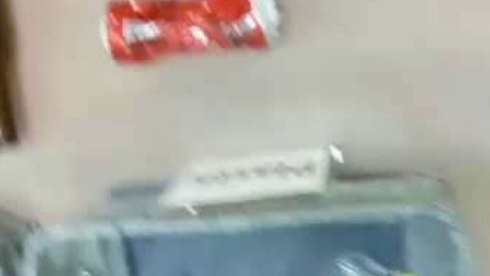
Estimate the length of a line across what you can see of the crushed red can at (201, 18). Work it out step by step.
Physical size ≈ 12.8 cm
Opposite edges: (102, 31), (277, 9)
Apparent size = √((277 - 102)² + (31 - 9)²) = 176 px
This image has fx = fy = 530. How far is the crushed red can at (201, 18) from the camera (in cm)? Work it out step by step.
Distance from the camera = focal length × physical size / apparent size = 530 × 12.8 / 176 = 38.5 cm
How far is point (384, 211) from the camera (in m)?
0.28
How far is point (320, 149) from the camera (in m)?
0.38
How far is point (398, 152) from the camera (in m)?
0.37
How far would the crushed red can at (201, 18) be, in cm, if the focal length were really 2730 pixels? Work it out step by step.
Distance from the camera = focal length × physical size / apparent size = 2730 × 12.8 / 176 = 198.5 cm
